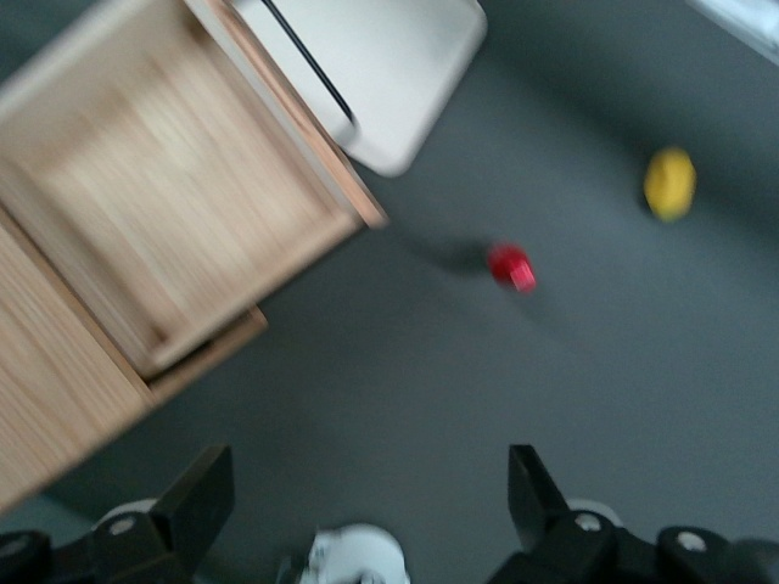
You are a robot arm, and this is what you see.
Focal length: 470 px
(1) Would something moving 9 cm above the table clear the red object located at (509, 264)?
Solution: Nope
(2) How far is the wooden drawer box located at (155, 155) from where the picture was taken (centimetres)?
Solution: Roughly 41.4 cm
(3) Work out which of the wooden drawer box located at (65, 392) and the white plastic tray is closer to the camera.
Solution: The wooden drawer box
